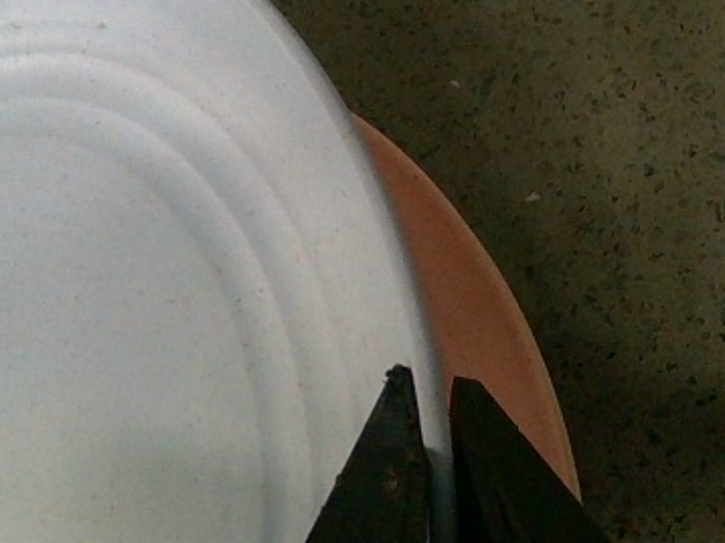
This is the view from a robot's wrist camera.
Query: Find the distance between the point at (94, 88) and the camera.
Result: 15.0 cm.
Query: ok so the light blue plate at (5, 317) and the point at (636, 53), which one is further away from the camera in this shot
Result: The point at (636, 53).
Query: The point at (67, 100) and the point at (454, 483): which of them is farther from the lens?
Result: The point at (67, 100).
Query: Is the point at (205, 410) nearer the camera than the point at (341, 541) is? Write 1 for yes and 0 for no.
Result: 0
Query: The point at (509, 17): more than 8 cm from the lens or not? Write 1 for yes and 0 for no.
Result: 1
